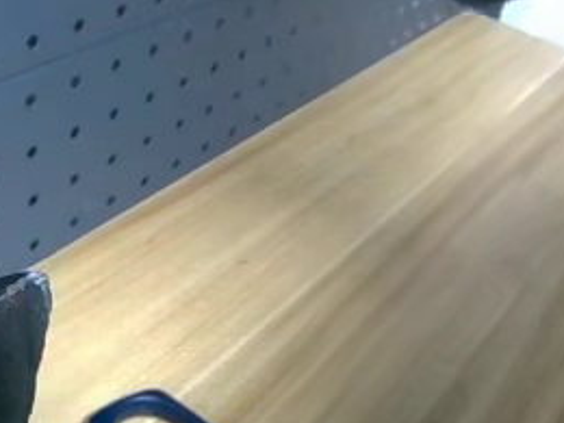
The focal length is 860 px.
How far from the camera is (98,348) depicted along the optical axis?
0.363 m

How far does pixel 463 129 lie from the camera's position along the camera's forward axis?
0.564 metres

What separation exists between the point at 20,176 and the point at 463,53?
1.349 feet

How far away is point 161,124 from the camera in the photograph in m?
0.428

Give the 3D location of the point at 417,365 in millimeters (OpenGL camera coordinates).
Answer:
(61, -70, -386)

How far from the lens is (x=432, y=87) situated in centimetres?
60.4

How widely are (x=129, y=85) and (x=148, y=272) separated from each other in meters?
0.088

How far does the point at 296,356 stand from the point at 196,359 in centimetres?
4.4

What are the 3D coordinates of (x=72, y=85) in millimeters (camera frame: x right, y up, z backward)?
(-87, 53, -356)

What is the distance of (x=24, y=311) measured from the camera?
95 mm

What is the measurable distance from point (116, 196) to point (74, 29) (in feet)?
0.350

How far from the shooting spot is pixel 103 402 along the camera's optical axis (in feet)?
1.120

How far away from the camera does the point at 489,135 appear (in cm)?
56.3

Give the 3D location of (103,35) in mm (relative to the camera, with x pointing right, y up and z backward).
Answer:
(-74, 73, -355)

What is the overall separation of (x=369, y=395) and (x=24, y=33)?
204mm

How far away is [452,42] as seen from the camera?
679 mm

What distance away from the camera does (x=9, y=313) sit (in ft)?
0.295
